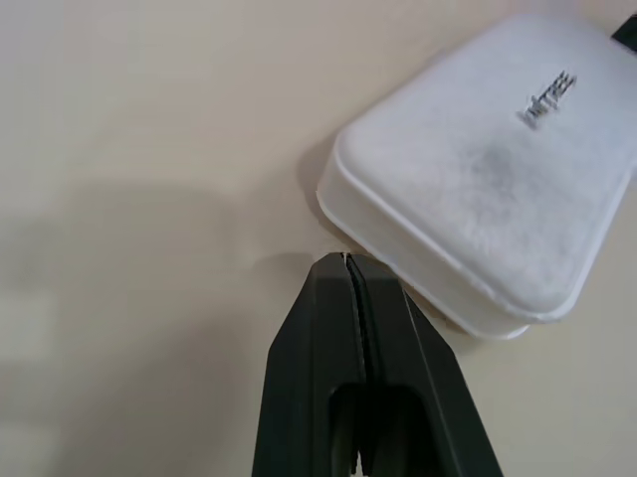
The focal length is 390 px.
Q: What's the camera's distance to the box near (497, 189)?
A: Looks like 11 centimetres.
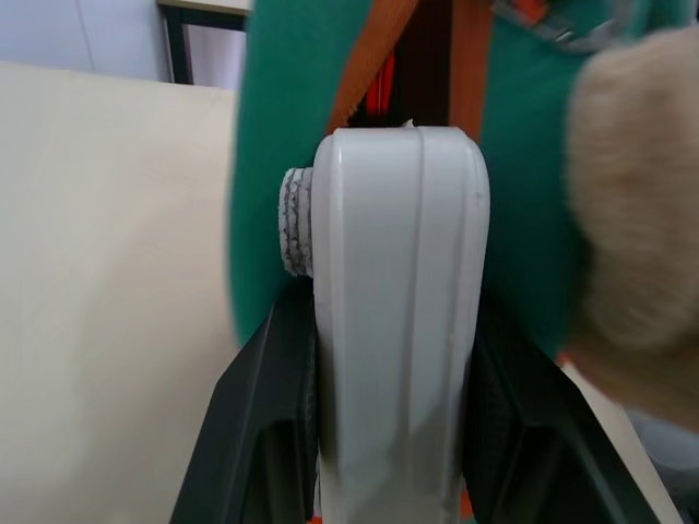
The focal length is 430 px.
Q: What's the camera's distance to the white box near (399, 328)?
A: Looks like 7 centimetres.
